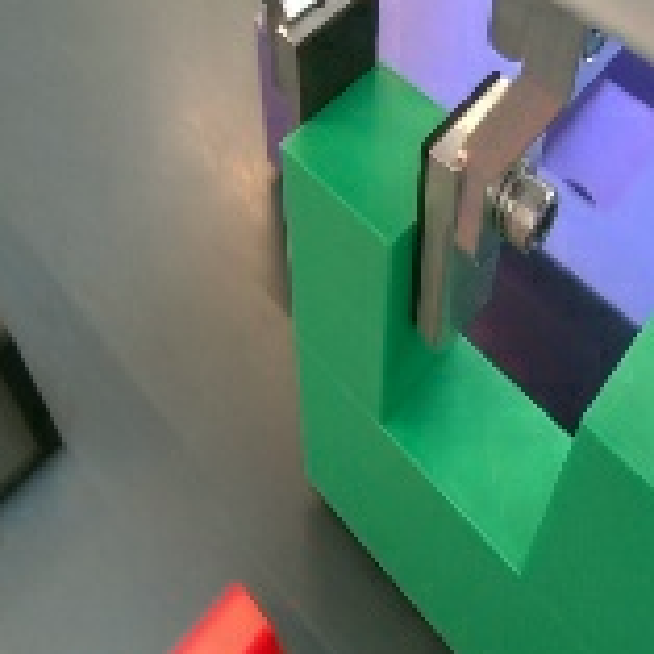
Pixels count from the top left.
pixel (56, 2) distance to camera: 34cm
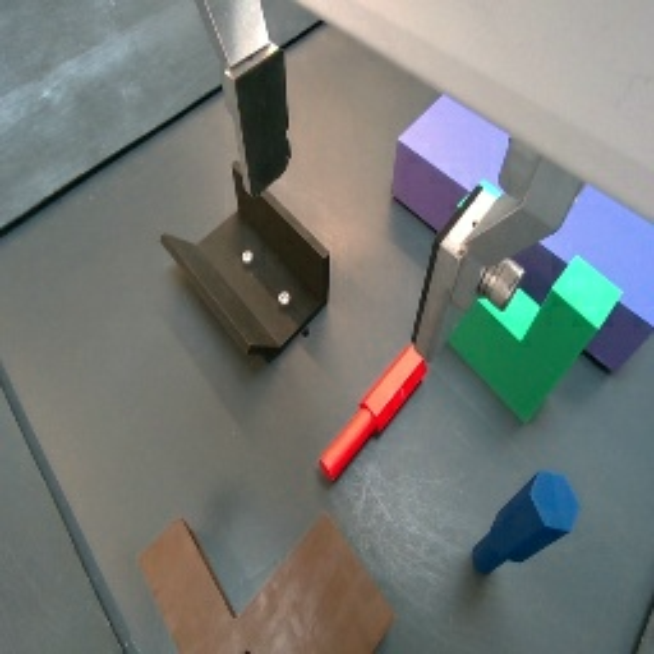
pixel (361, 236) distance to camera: 39cm
